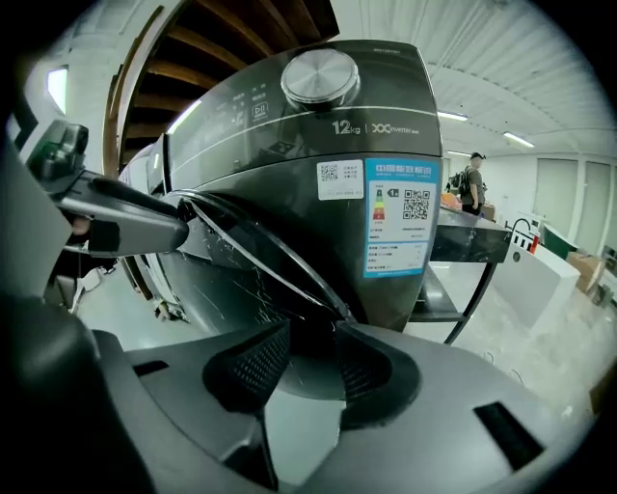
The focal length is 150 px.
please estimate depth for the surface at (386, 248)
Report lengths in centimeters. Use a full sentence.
Looking through the camera, the surface at (386, 248) is about 13.0cm away.

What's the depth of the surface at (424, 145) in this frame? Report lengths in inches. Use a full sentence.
The estimated depth of the surface at (424, 145) from the camera is 3.6in.

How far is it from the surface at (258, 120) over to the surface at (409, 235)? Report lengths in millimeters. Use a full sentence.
As the crow flies, the surface at (258, 120) to the surface at (409, 235) is 188mm.

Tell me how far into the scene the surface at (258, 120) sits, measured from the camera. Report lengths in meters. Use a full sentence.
Looking through the camera, the surface at (258, 120) is about 0.115m away.

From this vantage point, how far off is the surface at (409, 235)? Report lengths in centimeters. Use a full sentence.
From where the picture was taken, the surface at (409, 235) is about 12.2cm away.

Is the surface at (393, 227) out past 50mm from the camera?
yes

